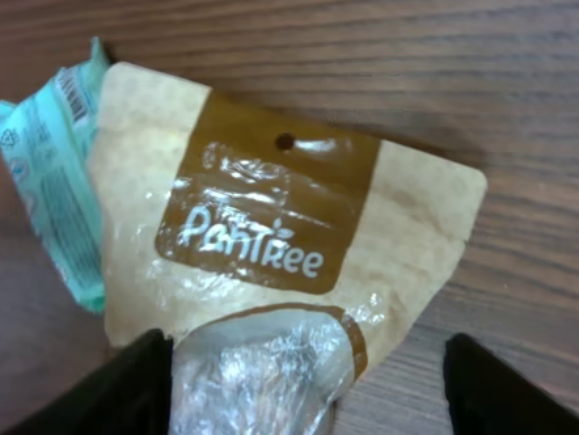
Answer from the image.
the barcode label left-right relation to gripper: left
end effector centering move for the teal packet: left by 138mm; up by 15mm
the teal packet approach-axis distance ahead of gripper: 133mm
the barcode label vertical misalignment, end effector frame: up by 37mm
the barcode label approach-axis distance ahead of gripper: 138mm
